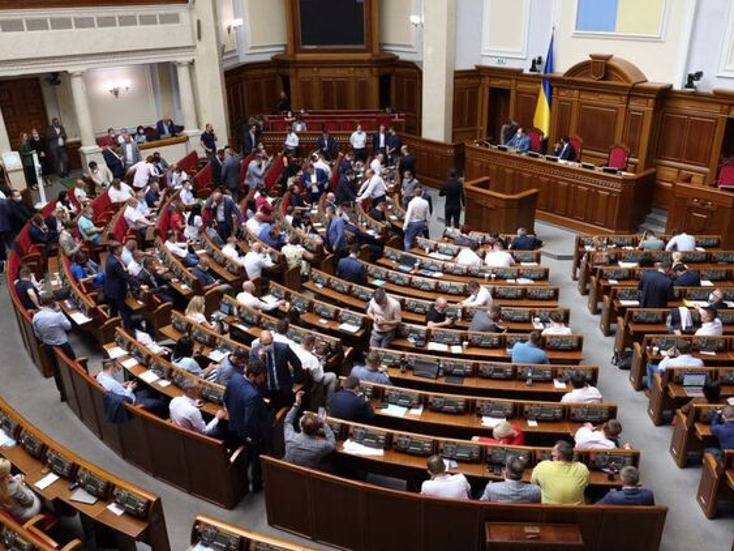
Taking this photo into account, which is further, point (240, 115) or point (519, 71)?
point (240, 115)

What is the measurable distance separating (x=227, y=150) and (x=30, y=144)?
16.7 feet

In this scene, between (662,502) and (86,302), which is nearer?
(662,502)

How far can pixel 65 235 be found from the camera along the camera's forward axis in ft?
35.2

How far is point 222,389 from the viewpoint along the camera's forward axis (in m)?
7.15

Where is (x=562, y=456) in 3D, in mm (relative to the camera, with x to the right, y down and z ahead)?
(1643, 1516, 5443)

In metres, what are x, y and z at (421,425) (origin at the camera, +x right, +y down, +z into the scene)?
(0.58, 1.56, 6.83)

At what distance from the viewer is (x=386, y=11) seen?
21.0 meters

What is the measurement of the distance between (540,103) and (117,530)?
1428 cm

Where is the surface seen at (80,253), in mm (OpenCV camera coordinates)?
(-4629, -348, 10680)

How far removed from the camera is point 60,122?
18.3 metres

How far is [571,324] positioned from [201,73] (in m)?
13.0

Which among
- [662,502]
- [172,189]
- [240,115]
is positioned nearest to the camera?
[662,502]

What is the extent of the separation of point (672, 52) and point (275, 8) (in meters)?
12.3

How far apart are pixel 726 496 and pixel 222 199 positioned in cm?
979

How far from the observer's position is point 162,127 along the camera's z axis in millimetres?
18705

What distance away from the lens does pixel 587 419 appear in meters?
6.69

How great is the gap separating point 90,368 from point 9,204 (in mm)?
4862

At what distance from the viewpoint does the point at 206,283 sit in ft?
33.6

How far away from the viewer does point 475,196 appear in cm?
1415

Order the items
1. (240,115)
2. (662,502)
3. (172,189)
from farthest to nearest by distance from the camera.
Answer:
(240,115)
(172,189)
(662,502)

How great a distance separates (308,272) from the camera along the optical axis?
36.3 ft
